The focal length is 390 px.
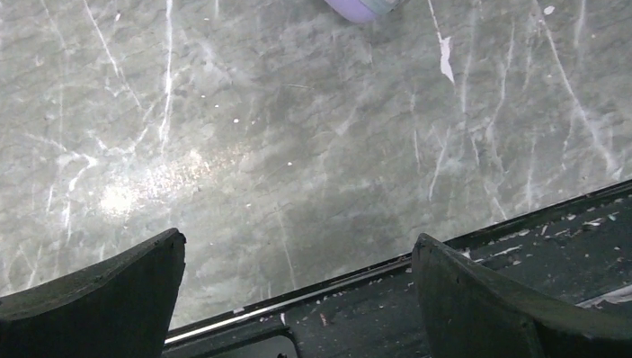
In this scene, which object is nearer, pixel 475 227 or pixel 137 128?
pixel 137 128

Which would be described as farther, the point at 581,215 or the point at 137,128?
the point at 581,215

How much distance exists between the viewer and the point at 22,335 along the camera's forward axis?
65 millimetres

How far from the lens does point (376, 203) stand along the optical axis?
262 millimetres

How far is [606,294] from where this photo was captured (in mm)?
272

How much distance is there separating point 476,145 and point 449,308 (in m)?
0.19

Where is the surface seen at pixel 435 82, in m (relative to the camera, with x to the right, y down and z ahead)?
(0.082, -0.066, 0.269)

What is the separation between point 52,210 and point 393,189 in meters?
0.22

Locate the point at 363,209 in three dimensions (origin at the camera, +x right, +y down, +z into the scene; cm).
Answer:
(3.2, 2.0, 26.1)

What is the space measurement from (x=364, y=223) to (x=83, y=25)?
0.726 ft

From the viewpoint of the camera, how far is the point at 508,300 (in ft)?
0.27

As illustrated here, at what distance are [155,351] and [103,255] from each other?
15.0cm

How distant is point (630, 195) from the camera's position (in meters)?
0.28

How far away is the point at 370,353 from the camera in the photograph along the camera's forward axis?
0.837 ft

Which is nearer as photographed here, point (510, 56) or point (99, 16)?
point (99, 16)

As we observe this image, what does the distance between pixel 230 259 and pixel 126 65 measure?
0.464ft

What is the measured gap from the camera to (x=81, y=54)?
0.25m

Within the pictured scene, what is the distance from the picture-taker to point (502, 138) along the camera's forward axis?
0.894ft

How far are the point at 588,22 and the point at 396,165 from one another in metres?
0.18

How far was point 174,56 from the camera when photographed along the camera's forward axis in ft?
0.83

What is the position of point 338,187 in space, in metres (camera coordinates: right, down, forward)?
(0.015, 0.006, 0.260)

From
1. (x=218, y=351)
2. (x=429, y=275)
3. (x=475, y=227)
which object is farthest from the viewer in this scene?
(x=475, y=227)

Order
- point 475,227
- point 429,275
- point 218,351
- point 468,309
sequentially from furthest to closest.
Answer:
1. point 475,227
2. point 218,351
3. point 429,275
4. point 468,309
